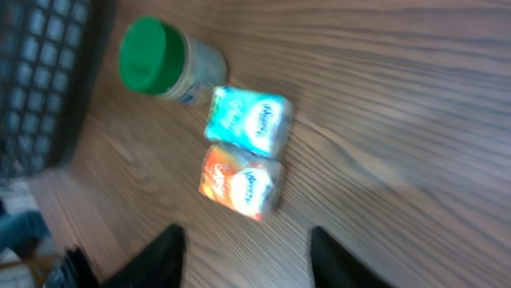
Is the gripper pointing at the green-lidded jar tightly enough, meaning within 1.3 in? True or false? False
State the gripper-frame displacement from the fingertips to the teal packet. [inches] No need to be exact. 0 in to the left, then 0 in up, then 5 in forward
